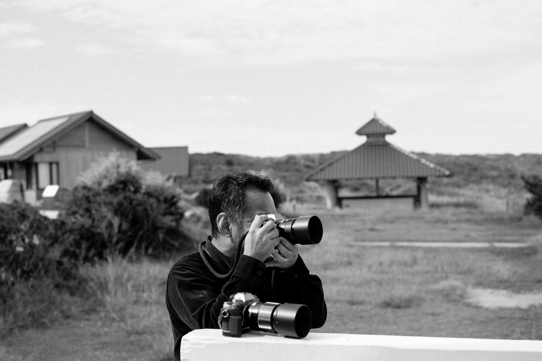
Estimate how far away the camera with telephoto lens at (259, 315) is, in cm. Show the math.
Opposite edges: (219, 315), (311, 317)
Real size ~ 26.4 cm
Size in the image = sqrt((311 - 219)**2 + (317 - 315)**2) = 92 px
Focal length ~ 590 px
Distance from the camera = focal length * real size / size in the image = 590 * 26.4 / 92 = 169.3 cm
